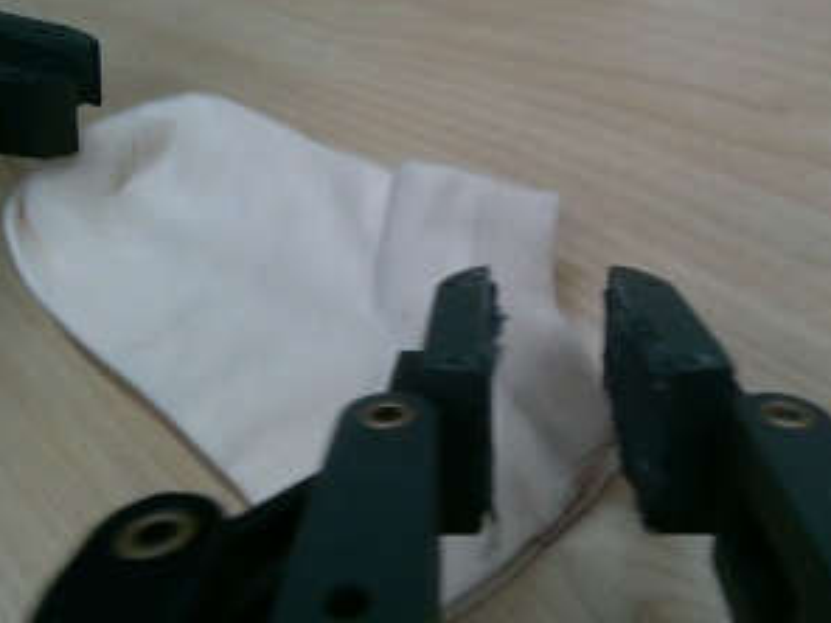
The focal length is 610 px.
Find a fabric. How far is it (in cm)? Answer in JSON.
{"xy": [237, 256], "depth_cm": 16.3}
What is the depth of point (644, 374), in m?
0.078
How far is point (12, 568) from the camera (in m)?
0.134
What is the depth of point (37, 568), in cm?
13.3
